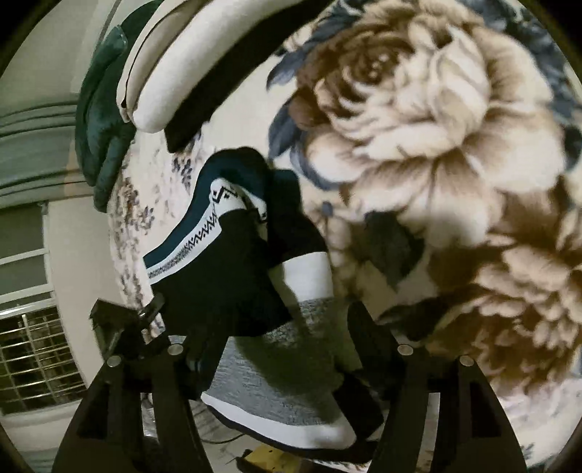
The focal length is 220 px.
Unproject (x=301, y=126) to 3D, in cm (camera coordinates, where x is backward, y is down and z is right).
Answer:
(-14.8, -8.9, 0.8)

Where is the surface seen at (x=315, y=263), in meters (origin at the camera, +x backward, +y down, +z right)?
(-0.130, 0.010, 0.015)

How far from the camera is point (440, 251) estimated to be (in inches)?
4.09

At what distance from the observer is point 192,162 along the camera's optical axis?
0.258m

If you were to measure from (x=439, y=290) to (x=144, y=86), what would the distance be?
0.334 meters

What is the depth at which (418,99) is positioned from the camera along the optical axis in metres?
0.091

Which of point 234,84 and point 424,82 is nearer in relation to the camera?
point 424,82

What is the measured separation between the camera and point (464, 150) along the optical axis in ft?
0.275

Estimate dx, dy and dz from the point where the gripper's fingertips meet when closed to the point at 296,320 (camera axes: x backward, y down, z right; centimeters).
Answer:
(-0.1, 0.9, 0.3)

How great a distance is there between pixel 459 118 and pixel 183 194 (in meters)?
0.315

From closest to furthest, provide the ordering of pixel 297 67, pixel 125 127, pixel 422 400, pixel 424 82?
pixel 422 400 < pixel 424 82 < pixel 297 67 < pixel 125 127

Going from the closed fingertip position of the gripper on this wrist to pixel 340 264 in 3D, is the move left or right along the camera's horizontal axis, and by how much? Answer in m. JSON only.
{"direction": "right", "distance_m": 0.033}

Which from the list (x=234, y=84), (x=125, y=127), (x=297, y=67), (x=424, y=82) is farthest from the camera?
(x=125, y=127)

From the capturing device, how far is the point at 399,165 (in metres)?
0.111

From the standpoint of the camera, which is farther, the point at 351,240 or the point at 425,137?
the point at 351,240

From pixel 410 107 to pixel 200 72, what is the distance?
202 mm

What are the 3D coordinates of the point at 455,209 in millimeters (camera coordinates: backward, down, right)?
(-95, -20, 89)

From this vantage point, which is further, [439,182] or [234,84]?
[234,84]

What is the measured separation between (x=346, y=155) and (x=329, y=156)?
13mm

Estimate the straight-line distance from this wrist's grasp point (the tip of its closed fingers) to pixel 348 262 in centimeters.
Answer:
4.7

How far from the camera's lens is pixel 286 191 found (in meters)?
0.163

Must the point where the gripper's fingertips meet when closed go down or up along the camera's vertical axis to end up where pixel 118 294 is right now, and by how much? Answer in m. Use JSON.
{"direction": "down", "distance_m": 0.253}

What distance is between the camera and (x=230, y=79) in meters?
0.182

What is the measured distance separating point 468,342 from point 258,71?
28.0 centimetres

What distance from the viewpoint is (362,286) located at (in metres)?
0.139

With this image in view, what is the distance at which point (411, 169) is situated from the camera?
0.107 m

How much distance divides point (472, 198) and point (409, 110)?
0.061 meters
